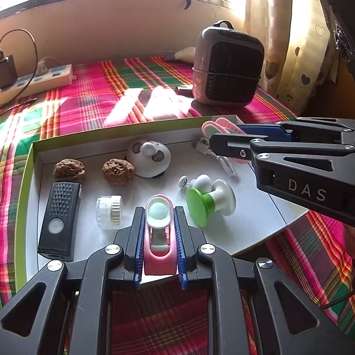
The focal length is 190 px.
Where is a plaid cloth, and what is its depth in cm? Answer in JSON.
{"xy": [97, 90], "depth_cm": 31.7}
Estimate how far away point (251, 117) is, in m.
0.30
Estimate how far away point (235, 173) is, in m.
0.20
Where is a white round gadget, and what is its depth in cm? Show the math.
Location: (148, 157)
Edges: (142, 140), (156, 176)
Size in pixels = √((156 − 142)² + (176 − 140)²) = 39 px
True size ≈ 3.7 cm
Depth = focal length × true size ÷ size in pixels = 190 × 3.7 ÷ 39 = 18.0 cm
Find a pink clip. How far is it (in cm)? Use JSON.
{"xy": [159, 241], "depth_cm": 9.9}
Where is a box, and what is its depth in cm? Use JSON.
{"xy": [27, 170], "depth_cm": 14.4}
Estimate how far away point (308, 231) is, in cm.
15.4
